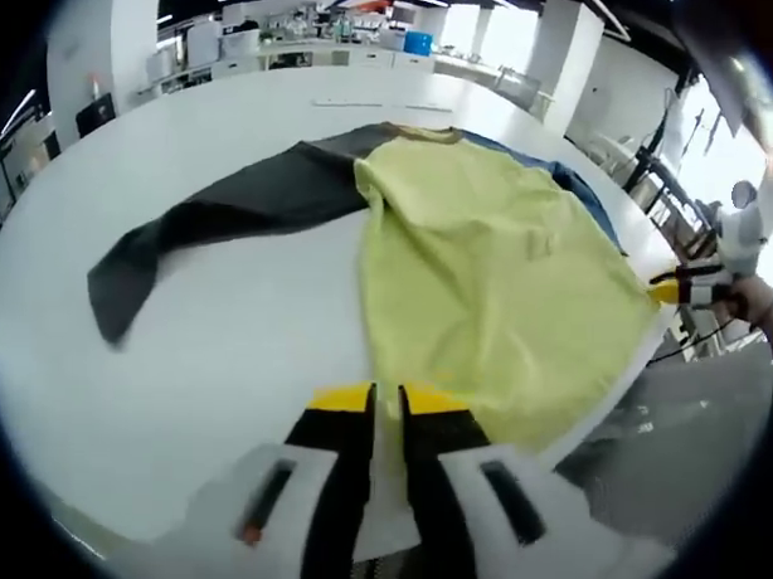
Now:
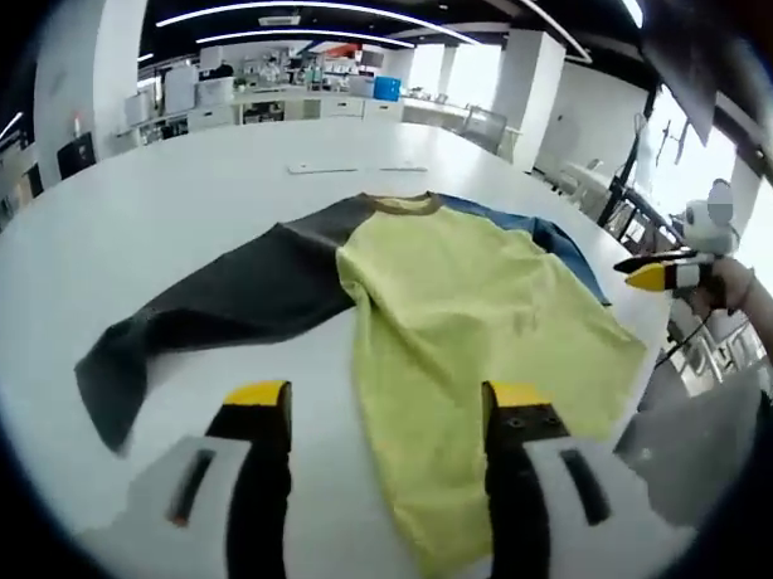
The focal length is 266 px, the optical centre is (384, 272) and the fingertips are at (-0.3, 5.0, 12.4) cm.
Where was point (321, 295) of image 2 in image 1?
[337, 196]
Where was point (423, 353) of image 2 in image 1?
[430, 249]
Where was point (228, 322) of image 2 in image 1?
[246, 216]
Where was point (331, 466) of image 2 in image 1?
[326, 347]
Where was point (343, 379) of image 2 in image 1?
[349, 263]
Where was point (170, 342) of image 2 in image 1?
[185, 239]
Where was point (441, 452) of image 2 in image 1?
[441, 350]
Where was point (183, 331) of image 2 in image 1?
[199, 227]
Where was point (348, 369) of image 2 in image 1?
[355, 255]
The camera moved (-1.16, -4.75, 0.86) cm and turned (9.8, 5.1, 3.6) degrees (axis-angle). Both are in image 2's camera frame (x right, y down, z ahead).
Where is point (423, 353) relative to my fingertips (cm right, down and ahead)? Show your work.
Match in image 1: (430, 249)
Lens distortion: small
Corrected for the turn = (430, 249) rotated by (-9.8, -5.1, -3.6) degrees = (406, 293)
Parallax in y = 293 - 353 = -60 px
Pixels from centre = 293 - 272 = 21 px
Depth = (focal length · move down - pixels from centre · move ahead) / parallax = (266 · (-4.75) - 21 · 0.86) / (-60) = (-1263.5 - 18.06) / (-60) = -1281.56 / (-60) = 21.4 cm
Right of the camera ≈ 3.2 cm
Down from the camera ≈ 6.7 cm
From the fingertips = (right, down, depth) - fingertips = (3.2, 6.7, 21.4) - (-0.3, 5.0, 12.4) = (3.5, 1.7, 9.0) cm
Between the fingers? no
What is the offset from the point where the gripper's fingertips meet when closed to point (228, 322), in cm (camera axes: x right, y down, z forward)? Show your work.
Match in image 1: (246, 216)
Lens distortion: too large to triangulate
Depth by eye ≈ 18.6 cm
Right of the camera ≈ -12.7 cm
Down from the camera ≈ 4.1 cm
From the fingertips = (right, down, depth) - fingertips = (-12.7, 4.1, 18.6) - (-0.3, 5.0, 12.4) = (-12.4, -0.9, 6.2) cm
Between the fingers? no
